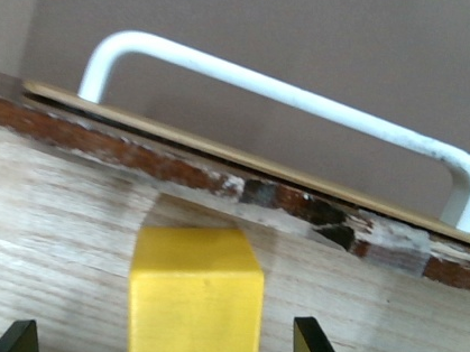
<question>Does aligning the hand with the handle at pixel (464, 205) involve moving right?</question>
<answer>yes</answer>
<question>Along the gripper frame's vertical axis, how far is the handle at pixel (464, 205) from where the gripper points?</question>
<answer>Move the gripper 4.3 cm up.</answer>
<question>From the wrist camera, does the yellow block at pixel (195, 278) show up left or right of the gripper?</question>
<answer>That's right.</answer>
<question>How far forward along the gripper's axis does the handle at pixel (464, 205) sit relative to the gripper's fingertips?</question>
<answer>Around 1.5 cm forward.</answer>
